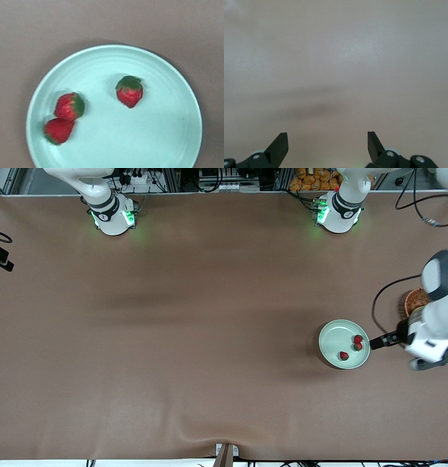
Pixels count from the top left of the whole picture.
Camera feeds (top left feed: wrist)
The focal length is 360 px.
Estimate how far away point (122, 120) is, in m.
0.42
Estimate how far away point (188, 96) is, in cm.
40.2
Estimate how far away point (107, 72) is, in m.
0.41
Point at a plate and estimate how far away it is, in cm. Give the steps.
Pixel: (168, 156)
Endpoints: (26, 129), (202, 129)
Size in the image = 202 − 26 = 176 px
Physical size ≈ 19.9 cm
Depth = focal length × physical size ÷ size in the image = 360 × 19.9 ÷ 176 = 40.7 cm
